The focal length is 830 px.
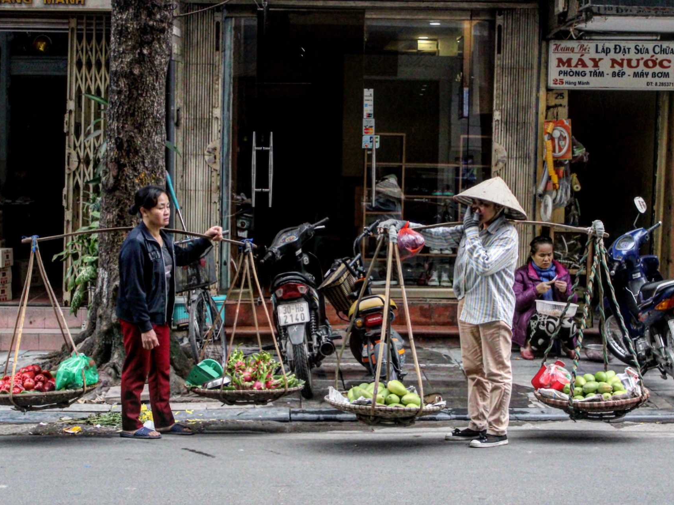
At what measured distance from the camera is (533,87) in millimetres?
9327

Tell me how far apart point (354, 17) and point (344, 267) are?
146 inches

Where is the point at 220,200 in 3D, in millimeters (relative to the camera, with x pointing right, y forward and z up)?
(-1308, 9320, 579)

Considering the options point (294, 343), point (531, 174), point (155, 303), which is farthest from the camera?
point (531, 174)

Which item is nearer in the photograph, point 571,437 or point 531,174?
point 571,437

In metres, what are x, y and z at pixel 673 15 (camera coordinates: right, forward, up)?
(3.29, 8.07, 2.32)

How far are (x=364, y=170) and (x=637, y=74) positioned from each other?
324 cm

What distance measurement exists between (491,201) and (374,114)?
465 centimetres

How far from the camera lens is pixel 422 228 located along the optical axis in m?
5.95

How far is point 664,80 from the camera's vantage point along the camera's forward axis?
9.23 metres

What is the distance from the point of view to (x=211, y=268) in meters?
9.26

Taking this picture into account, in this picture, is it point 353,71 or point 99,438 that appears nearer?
point 99,438

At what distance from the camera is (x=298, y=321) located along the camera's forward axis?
670 cm

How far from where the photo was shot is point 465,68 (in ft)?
31.6

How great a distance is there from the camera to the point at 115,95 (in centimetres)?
703

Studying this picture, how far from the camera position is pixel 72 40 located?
29.6 ft

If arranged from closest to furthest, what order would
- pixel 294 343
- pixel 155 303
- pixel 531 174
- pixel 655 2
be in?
pixel 155 303 → pixel 294 343 → pixel 655 2 → pixel 531 174

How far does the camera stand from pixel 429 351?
883 centimetres

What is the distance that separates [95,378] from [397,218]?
476cm

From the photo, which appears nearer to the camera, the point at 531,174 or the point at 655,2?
the point at 655,2

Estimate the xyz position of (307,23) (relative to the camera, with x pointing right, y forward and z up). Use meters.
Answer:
(-0.34, 9.50, 2.63)

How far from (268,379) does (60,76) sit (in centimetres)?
543

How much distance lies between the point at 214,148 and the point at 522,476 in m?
5.57
